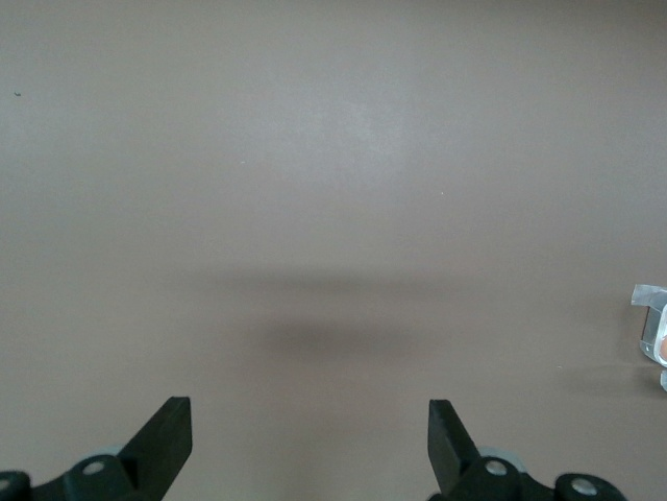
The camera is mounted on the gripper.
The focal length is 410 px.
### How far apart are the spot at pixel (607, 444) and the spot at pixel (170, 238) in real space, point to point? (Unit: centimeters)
71.0 cm

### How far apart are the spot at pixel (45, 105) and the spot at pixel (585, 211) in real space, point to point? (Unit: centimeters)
74.8 cm

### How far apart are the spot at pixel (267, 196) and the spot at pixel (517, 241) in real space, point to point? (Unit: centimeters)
35.1 cm

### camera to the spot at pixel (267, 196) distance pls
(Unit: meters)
0.555 m

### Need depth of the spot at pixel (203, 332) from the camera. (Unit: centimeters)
58.5 cm

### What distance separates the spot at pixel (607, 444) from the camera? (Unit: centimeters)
60.1 cm

